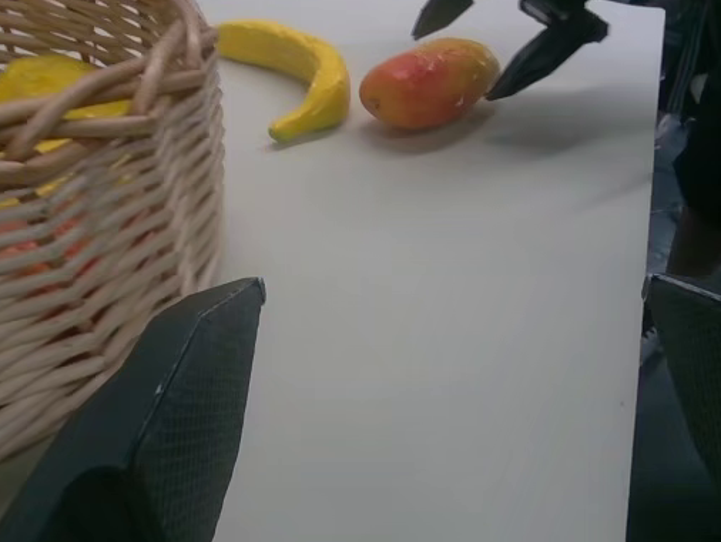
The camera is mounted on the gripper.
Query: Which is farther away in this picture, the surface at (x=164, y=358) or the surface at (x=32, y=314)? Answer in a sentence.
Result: I'd go with the surface at (x=32, y=314).
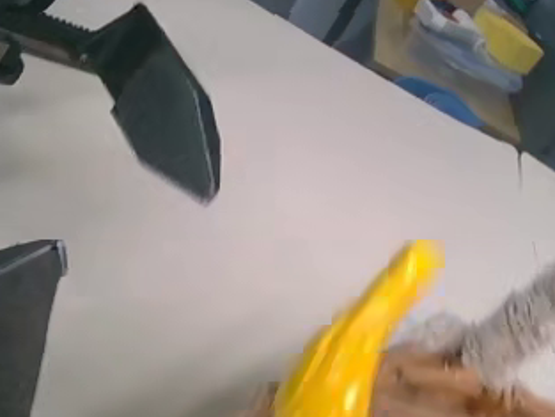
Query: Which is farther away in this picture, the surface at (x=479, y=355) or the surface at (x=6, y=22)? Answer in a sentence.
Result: I'd go with the surface at (x=479, y=355).
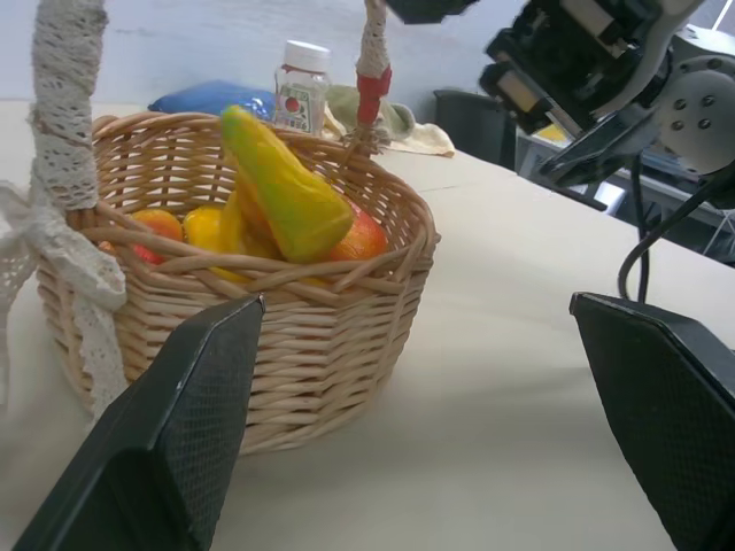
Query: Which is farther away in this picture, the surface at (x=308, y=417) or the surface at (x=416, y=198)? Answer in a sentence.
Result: I'd go with the surface at (x=416, y=198).
